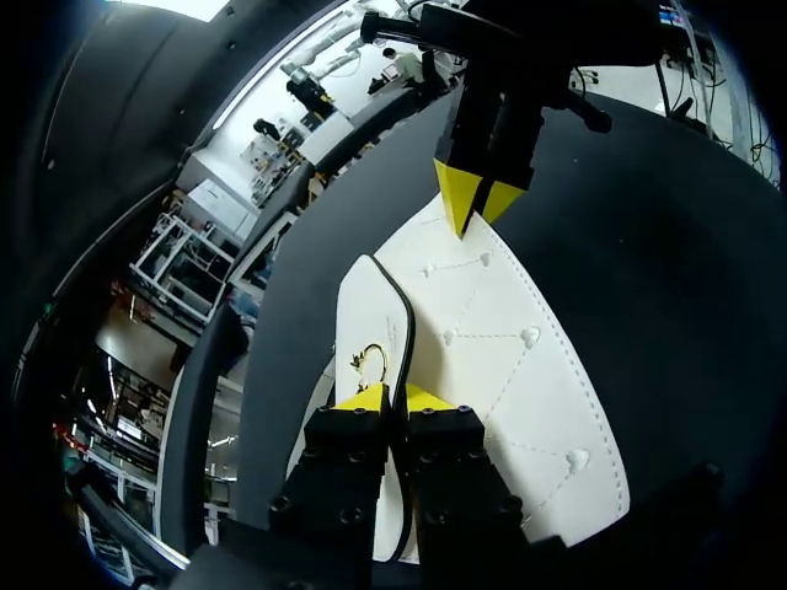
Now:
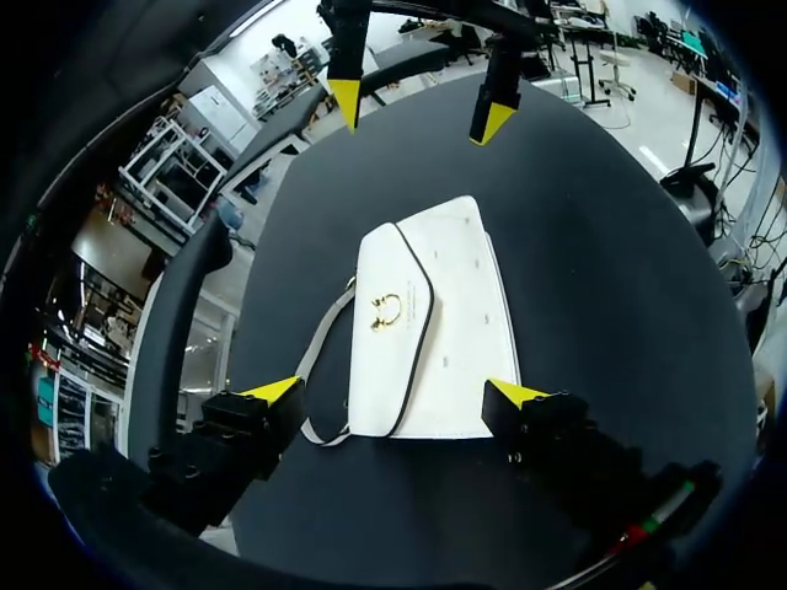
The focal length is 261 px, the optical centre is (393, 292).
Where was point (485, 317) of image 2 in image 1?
[521, 337]
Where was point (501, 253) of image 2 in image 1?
[518, 254]
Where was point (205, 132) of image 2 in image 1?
[210, 225]
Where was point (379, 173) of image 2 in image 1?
[363, 219]
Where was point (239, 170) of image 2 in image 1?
[244, 255]
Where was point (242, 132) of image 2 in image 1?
[246, 221]
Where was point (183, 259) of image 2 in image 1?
[200, 346]
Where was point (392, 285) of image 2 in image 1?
[372, 332]
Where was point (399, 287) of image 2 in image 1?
[378, 331]
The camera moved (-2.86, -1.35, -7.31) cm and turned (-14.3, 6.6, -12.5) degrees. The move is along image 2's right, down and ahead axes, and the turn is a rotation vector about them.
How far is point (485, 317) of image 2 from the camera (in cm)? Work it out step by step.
Same point in image 1: (521, 337)
Lens distortion: too large to triangulate
Depth ≈ 17.1 cm
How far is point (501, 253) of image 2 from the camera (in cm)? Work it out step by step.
Same point in image 1: (518, 254)
Lens distortion: too large to triangulate
Depth ≈ 25.0 cm
